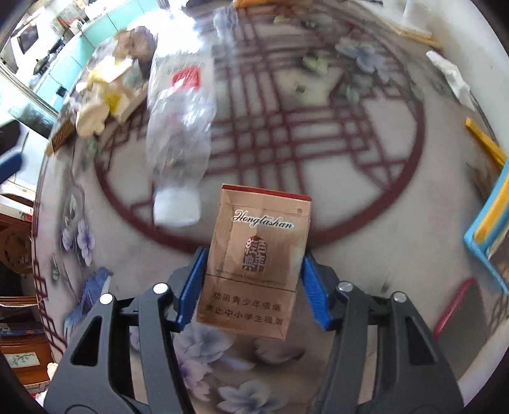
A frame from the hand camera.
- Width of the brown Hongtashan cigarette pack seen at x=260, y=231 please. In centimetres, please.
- 5.3 cm
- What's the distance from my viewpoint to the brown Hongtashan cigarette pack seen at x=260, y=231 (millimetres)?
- 110 mm
